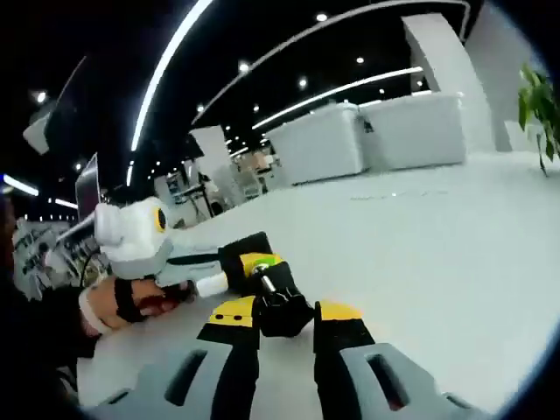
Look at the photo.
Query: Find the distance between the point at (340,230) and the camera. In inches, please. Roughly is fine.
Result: 11 inches
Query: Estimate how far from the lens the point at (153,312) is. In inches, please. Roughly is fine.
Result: 5 inches
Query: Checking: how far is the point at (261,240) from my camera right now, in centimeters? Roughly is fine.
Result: 20 centimeters
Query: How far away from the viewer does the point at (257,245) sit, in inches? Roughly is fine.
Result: 8 inches
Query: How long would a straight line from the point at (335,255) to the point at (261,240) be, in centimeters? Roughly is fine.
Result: 9 centimeters
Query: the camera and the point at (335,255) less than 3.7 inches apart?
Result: no
